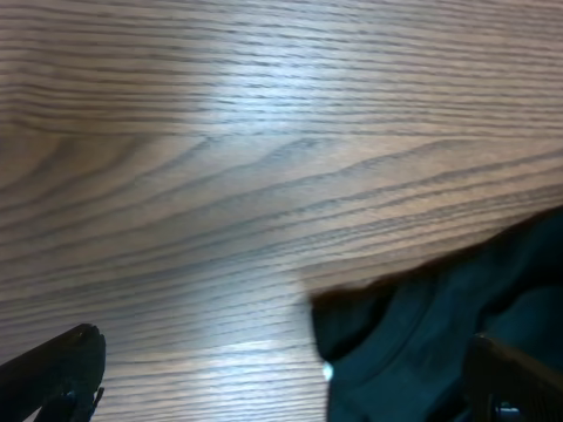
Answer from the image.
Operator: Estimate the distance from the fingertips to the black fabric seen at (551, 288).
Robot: Looks like 25.6 cm.
